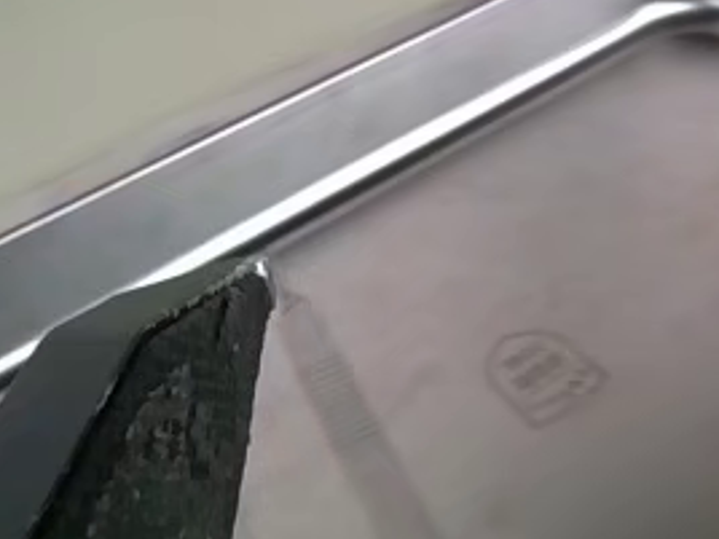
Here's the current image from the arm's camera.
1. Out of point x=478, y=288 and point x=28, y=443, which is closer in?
Should be point x=28, y=443.
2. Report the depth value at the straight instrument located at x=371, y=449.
It's roughly 8.8 in from the lens.
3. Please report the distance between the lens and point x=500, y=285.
About 9.7 in from the camera.
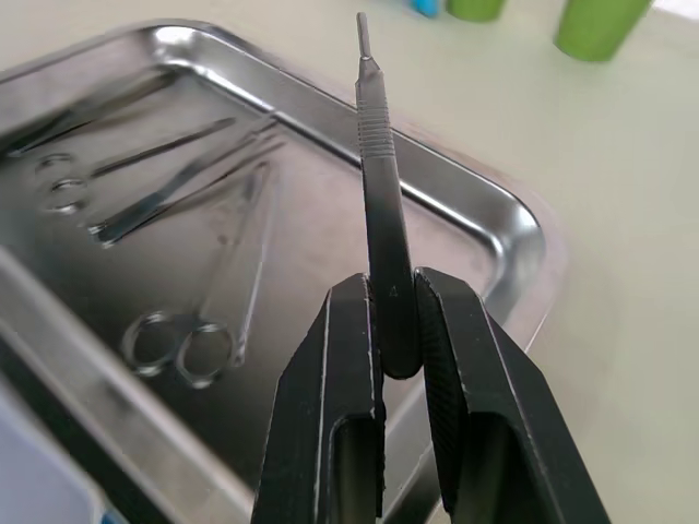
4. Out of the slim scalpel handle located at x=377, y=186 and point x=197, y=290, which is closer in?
Should be the slim scalpel handle located at x=377, y=186.
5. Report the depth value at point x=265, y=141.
It's roughly 9.9 in from the lens.
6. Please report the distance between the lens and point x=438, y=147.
About 8.5 in from the camera.
